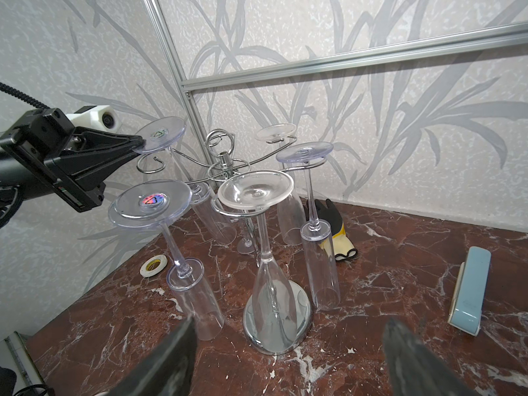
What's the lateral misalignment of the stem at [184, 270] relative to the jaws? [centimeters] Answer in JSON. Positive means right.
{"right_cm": -12.6}

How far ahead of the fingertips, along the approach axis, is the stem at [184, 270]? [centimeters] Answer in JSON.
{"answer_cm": 15.2}

